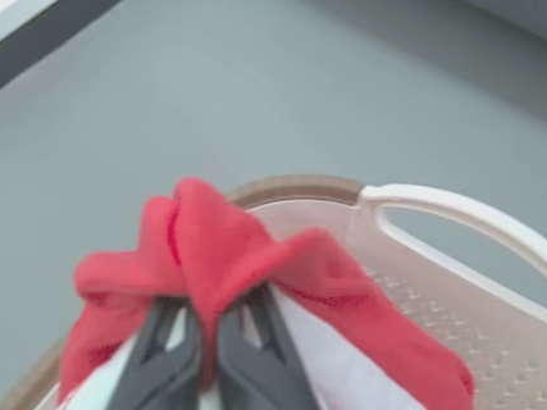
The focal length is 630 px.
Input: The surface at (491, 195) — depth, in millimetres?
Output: 445mm
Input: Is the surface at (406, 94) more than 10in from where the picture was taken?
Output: yes
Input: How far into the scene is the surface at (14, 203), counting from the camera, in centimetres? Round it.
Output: 44cm
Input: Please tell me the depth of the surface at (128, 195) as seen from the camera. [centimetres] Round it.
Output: 44cm
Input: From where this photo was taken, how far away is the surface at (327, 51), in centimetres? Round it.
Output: 51cm
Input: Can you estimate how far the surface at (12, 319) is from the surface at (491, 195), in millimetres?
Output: 332mm
